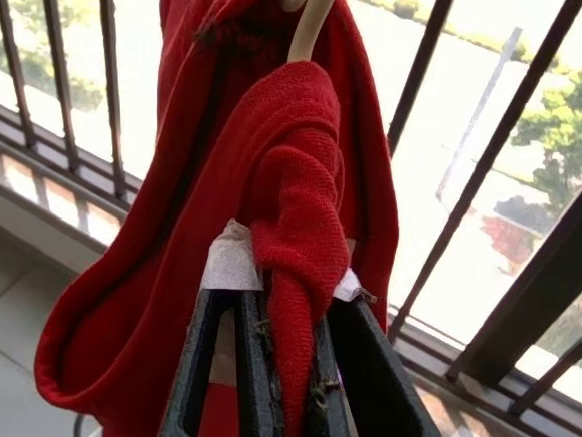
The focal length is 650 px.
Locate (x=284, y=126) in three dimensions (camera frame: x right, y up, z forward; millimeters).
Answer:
(-2, 18, 130)

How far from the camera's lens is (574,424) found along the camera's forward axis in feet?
3.88

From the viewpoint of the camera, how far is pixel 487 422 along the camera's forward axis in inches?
47.79

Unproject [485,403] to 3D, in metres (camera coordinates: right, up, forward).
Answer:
(0.347, -0.335, 1.195)

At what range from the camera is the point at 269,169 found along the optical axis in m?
0.13

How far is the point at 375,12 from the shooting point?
0.86 metres

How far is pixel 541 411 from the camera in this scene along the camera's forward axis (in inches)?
47.06

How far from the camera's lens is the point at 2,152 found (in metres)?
1.53

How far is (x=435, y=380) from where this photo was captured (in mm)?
1214

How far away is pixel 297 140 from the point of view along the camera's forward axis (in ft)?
0.43

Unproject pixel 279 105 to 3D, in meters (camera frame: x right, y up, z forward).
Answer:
(-0.003, 0.022, 0.133)

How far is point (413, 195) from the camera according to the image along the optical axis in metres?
1.03
